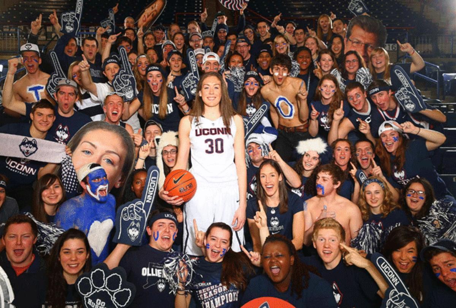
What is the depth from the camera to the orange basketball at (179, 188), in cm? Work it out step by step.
Opposite edges: (165, 179), (196, 190)
Actual span across the view ≈ 24.7 cm
Span in the image = sqrt((196 - 165)^2 + (190 - 179)^2) = 33 px
Focal length ≈ 590 px
Distance = focal length * actual span / span in the image = 590 * 24.7 / 33 = 441.6 cm
